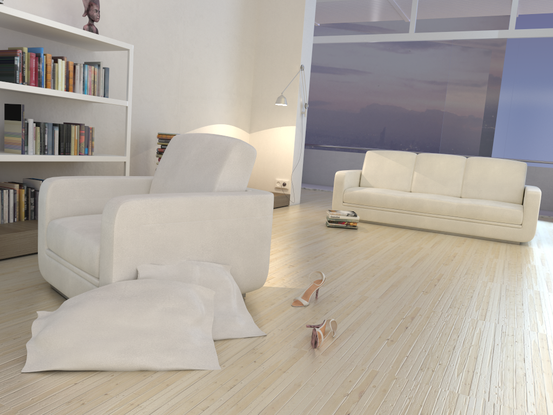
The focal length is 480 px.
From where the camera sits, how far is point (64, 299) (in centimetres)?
236

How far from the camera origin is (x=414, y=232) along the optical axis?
5181 millimetres

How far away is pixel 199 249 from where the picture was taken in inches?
85.3

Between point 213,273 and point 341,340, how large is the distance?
0.64 metres

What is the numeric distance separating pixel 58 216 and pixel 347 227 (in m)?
3.20

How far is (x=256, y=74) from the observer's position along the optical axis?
6.65 metres

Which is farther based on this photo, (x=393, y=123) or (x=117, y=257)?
(x=393, y=123)

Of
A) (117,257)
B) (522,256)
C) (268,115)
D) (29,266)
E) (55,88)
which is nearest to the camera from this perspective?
(117,257)

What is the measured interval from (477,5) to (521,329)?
7662mm

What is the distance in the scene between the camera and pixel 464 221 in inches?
199

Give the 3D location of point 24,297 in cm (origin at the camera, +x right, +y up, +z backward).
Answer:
(-123, -44, -234)

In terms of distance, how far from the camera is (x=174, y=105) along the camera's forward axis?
17.2ft

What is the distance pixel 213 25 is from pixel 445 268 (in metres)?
3.92

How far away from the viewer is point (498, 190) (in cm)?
539

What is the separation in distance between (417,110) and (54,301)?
1290 cm

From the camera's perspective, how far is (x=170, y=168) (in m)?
2.68

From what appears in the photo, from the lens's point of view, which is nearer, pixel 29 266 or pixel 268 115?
pixel 29 266

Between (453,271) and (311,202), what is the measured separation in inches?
150

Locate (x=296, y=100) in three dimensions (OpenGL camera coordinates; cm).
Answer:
(26, 143, -642)

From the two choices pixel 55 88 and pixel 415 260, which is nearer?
pixel 55 88

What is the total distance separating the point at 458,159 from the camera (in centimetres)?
567

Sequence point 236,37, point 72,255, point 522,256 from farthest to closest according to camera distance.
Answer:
point 236,37
point 522,256
point 72,255

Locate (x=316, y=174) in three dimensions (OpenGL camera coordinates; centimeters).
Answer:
(86, 71, -1035)
